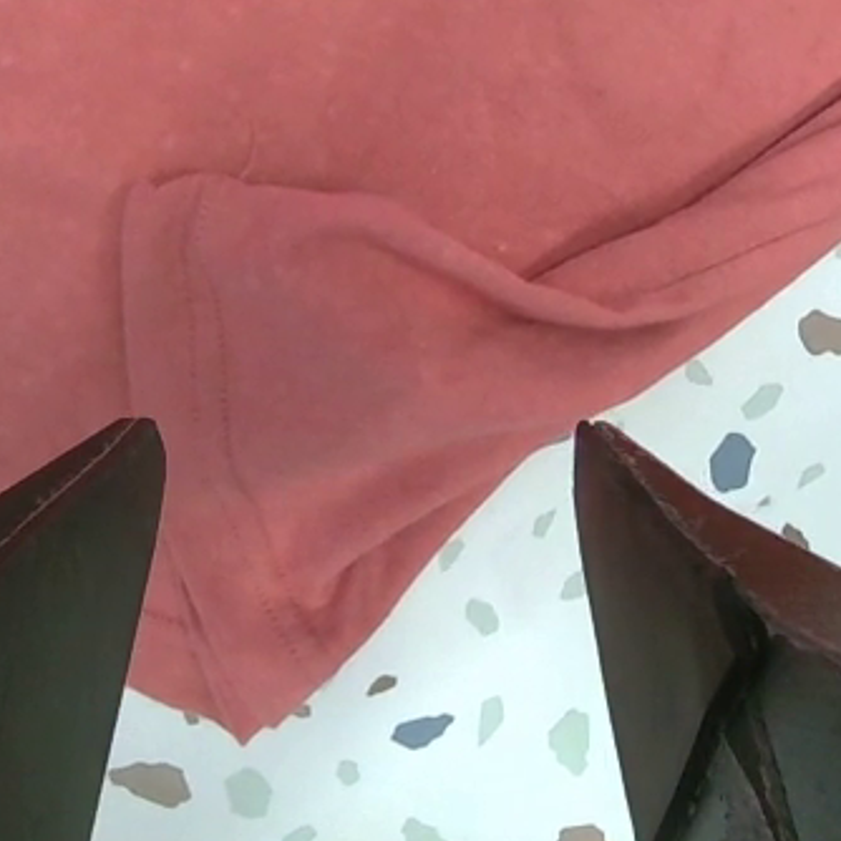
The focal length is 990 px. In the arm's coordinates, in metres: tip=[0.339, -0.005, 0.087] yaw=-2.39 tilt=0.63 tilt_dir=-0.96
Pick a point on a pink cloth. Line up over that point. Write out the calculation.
Pink cloth: at (310, 66)
Spot straight below the gripper: (343, 311)
Gap right in the picture ≈ -0.007 m
Gap up in the picture ≈ 0.054 m
Picture right, in the arm's axes = (cos(yaw), sin(yaw)) = (cos(-2.39), sin(-2.39)) = (-0.731, -0.683)
Picture up, in the arm's axes = (-sin(yaw), cos(yaw)) = (0.683, -0.731)
Move = gap right × picture right + gap up × picture up = -0.007 × (-0.731, -0.683) + 0.054 × (0.683, -0.731) = (0.042, -0.035) m
Goal = tip + move = (0.339, -0.005) + (0.042, -0.035) = (0.381, -0.040) m
Length of the move = √(0.042² + (-0.035)²) = 0.055 m
Lined up before moving (within 0.02 m)? 0.055 ≥ 0.02, so no
